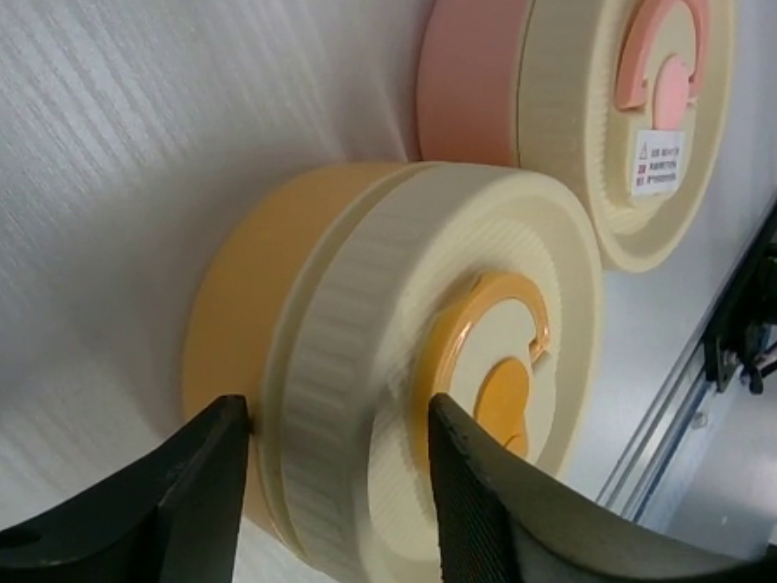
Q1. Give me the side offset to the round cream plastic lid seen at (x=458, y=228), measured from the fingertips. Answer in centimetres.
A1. Something like 2.7 cm right.

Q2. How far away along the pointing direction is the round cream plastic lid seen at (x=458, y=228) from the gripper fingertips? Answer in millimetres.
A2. Something like 26 mm.

